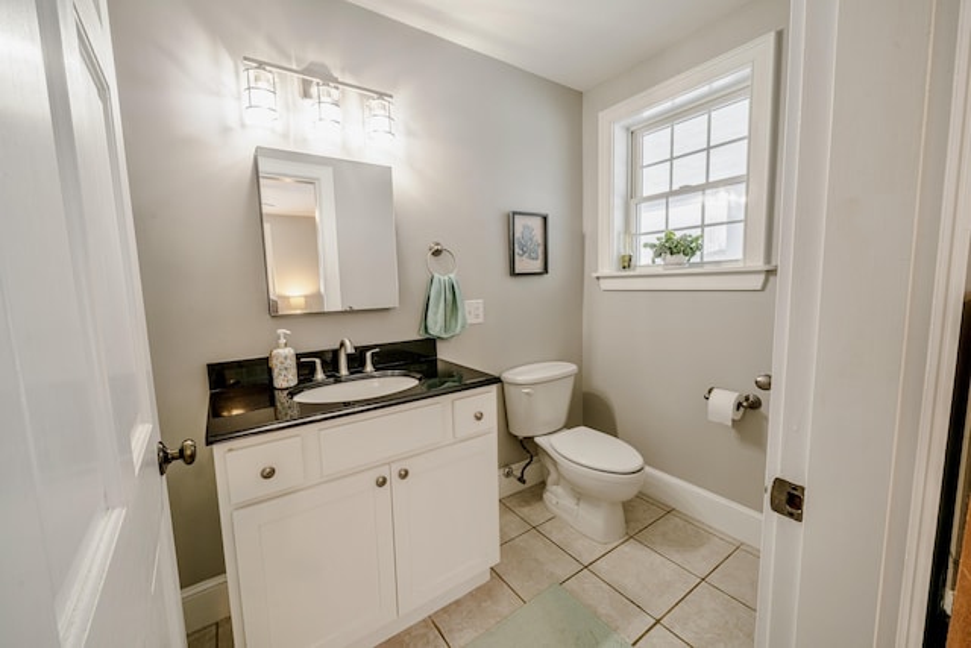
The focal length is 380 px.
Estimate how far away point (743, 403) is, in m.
1.729
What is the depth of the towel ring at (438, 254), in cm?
187.3
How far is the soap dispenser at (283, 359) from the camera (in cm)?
139.6
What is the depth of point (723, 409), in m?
1.747
